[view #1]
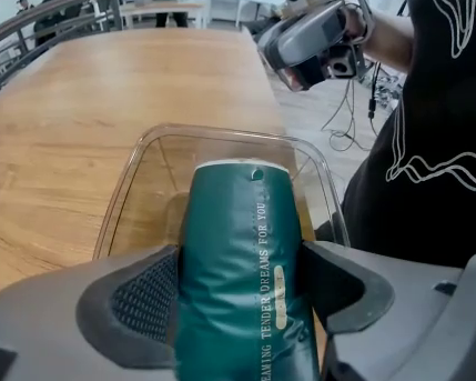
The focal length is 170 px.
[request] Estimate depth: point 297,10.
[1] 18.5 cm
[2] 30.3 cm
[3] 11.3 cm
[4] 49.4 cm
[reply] 3
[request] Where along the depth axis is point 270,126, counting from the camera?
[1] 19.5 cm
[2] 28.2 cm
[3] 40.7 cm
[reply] 2
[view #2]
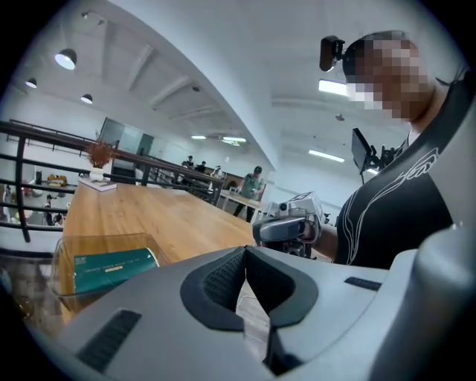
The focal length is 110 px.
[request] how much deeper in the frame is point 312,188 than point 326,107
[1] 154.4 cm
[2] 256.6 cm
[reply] 2
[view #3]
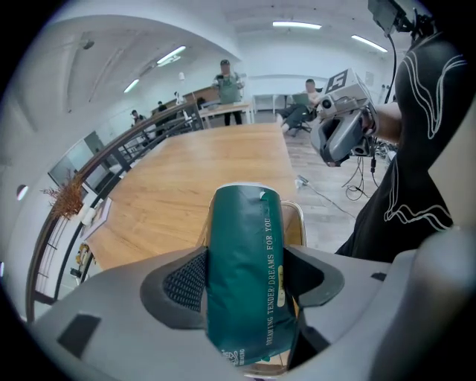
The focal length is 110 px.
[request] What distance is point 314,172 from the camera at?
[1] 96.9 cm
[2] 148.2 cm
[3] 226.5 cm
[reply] 2
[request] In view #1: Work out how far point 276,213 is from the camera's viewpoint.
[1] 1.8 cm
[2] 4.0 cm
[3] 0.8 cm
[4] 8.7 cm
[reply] 4
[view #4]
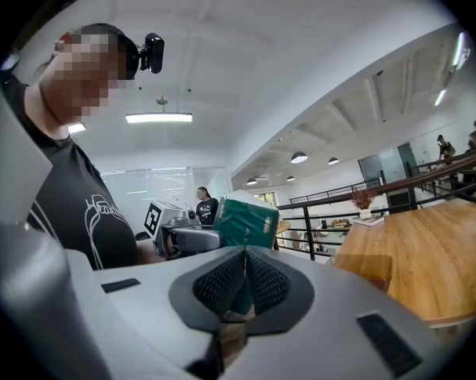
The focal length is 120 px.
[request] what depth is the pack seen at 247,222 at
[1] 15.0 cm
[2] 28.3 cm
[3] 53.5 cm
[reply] 1
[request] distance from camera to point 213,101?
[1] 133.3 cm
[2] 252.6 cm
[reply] 2
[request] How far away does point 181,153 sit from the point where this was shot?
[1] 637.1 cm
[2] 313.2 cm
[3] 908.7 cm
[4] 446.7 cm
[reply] 2
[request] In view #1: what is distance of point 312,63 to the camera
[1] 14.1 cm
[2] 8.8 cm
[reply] 1
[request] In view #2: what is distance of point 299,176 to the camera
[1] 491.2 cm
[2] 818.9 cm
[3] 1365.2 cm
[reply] 1
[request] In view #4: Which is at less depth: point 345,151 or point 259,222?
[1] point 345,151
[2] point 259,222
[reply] 2
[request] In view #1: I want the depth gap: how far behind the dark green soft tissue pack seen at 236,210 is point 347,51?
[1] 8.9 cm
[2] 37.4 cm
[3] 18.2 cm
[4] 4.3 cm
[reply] 4
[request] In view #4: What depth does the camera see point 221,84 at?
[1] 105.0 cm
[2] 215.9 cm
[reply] 2
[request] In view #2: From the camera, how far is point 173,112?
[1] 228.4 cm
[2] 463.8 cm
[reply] 2
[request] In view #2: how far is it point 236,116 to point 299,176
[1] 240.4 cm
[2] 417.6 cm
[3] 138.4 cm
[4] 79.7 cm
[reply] 2
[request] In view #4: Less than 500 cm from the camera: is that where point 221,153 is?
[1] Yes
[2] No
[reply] 1
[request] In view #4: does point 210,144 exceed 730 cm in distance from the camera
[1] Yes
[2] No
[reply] 2
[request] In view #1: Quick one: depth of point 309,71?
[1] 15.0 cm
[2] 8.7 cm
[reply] 1
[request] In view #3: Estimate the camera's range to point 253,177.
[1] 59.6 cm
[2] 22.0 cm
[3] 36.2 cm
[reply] 3
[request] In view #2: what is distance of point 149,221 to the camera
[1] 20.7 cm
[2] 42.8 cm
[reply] 2
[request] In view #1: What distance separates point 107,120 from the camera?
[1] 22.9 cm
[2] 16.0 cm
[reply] 1
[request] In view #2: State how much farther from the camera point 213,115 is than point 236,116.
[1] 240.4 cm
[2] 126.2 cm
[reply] 1
